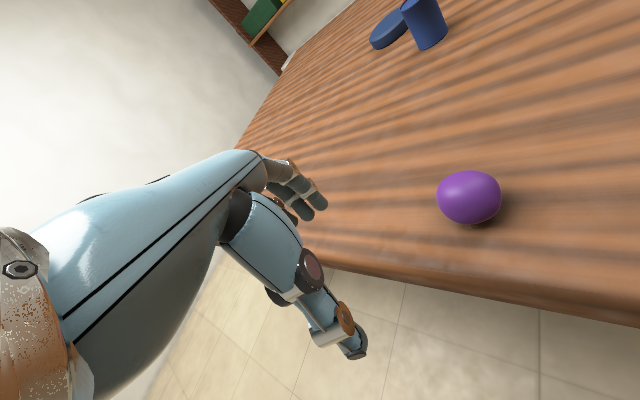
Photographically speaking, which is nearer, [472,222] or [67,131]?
[472,222]

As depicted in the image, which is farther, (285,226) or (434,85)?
(434,85)

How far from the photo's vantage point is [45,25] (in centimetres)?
182.7

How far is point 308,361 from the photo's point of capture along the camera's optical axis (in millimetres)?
1226

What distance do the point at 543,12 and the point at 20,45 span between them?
292.2 centimetres

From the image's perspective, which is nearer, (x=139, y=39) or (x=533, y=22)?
(x=533, y=22)

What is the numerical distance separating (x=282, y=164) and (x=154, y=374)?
2847 millimetres

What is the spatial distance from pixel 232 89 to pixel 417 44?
2690mm

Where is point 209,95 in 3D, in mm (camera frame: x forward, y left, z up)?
(2603, 1169, 1106)

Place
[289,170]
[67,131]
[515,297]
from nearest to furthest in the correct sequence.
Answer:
[289,170] → [515,297] → [67,131]

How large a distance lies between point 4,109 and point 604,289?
2.868m

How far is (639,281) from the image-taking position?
176mm

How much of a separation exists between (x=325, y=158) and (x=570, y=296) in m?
0.464

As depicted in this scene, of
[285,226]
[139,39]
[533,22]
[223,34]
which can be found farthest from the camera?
[223,34]

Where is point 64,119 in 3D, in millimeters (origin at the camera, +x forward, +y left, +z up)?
(1861, 1933, 609)

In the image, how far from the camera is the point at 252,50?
2.986m

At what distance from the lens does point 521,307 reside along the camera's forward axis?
0.806 meters

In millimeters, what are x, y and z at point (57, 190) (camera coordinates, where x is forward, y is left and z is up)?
(1812, 1933, 70)

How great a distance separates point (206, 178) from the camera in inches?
3.69

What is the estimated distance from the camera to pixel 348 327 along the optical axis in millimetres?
128

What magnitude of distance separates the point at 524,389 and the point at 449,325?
0.803 ft

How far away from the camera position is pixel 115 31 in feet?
6.902

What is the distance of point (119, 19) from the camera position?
6.982 ft
